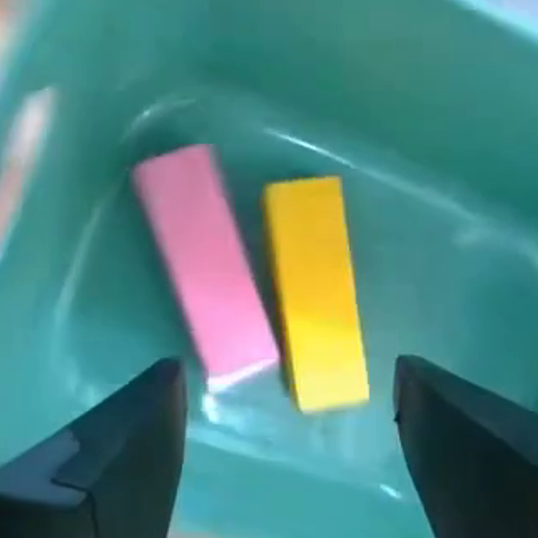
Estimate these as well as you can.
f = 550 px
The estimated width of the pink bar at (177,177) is 23mm.
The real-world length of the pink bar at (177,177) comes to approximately 71mm.
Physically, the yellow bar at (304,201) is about 73mm in length.
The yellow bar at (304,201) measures 25mm across.
